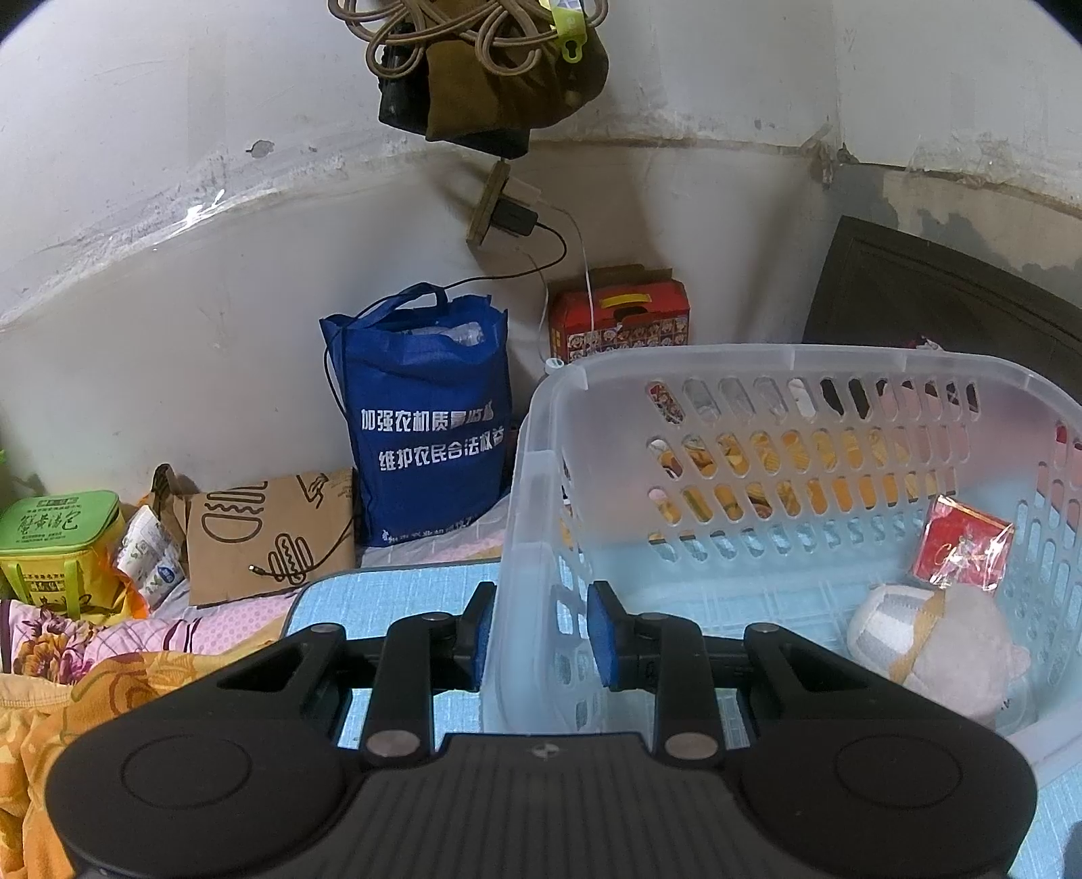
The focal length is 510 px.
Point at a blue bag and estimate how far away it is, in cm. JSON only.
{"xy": [426, 404], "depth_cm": 67.2}
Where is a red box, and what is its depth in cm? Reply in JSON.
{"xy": [633, 316], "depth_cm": 84.9}
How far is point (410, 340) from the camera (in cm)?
64.6
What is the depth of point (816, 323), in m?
1.02
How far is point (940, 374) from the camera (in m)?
0.19
